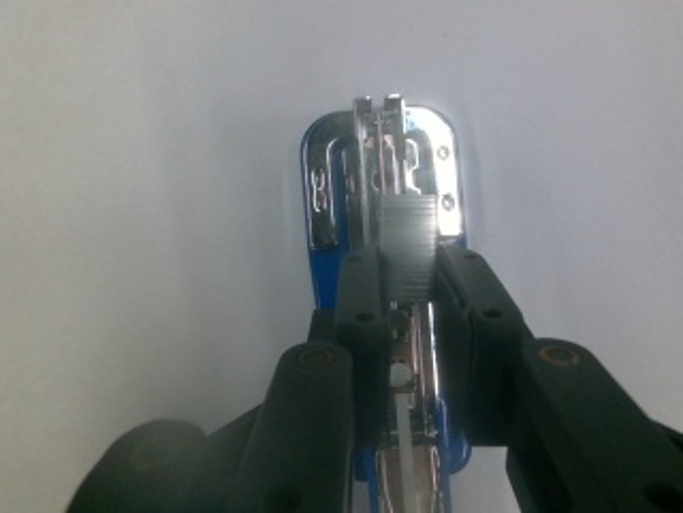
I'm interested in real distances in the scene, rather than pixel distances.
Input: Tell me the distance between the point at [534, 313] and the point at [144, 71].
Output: 177 millimeters
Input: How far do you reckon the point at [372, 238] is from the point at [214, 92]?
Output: 89 millimeters
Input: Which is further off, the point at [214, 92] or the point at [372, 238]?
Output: The point at [214, 92]
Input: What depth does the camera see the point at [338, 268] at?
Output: 161 millimeters
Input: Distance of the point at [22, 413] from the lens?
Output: 186 millimeters
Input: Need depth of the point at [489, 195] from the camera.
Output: 173 millimeters
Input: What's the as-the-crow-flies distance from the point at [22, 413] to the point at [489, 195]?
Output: 199 millimeters
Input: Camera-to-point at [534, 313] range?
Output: 171 millimeters
